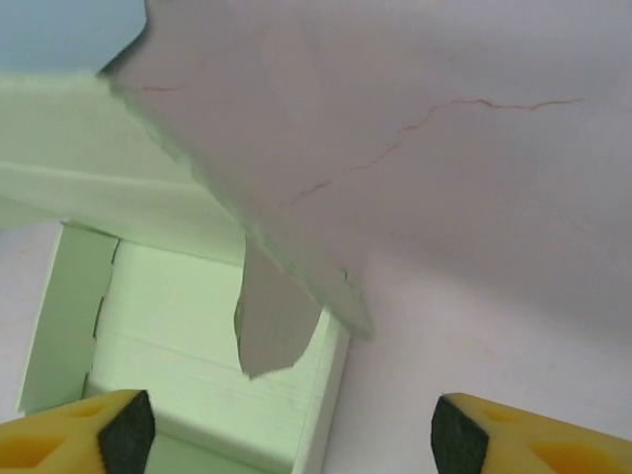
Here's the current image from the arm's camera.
> How should I move, left or right, to get my gripper in line with the pale green paper box at (107,311)?
a) right b) left
b) left
> how much further does the gripper need to advance to be level with the pale green paper box at (107,311)
a) 0.680 metres b) 0.144 metres c) 0.314 metres d) 1.477 metres
b) 0.144 metres
